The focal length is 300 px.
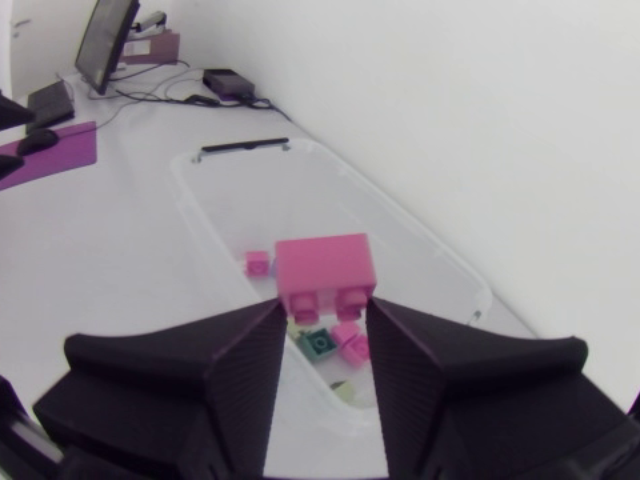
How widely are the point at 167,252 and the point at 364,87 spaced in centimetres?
54.2

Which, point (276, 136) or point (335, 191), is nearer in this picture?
point (335, 191)

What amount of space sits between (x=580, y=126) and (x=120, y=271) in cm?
70.9

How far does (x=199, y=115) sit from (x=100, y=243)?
1.742 ft

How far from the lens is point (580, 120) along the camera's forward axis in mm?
311

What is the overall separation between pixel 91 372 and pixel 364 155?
0.709 m

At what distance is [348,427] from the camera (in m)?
0.137

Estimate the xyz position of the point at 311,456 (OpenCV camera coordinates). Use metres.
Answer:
(-0.011, 0.222, 0.252)

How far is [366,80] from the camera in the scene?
0.622m

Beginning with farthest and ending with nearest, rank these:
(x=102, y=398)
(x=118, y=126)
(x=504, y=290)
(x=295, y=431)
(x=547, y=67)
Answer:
(x=118, y=126) > (x=504, y=290) > (x=547, y=67) > (x=295, y=431) > (x=102, y=398)

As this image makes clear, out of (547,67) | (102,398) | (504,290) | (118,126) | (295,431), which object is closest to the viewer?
(102,398)

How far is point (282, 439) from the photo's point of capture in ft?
0.855

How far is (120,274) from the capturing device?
0.346 metres

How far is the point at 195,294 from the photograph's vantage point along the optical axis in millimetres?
364

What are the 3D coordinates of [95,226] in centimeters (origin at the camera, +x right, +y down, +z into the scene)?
(-35.7, -1.7, 38.5)

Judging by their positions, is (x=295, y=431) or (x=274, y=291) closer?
(x=295, y=431)

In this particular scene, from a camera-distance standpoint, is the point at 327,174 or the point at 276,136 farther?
the point at 276,136

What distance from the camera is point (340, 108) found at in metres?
0.707

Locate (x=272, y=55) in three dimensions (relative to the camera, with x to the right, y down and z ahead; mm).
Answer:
(-162, -607, 861)

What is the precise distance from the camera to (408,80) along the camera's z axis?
538 millimetres

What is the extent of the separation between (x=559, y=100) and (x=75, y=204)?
82.5 cm

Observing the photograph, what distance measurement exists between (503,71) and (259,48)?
2.769 ft

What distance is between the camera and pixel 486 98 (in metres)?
0.430
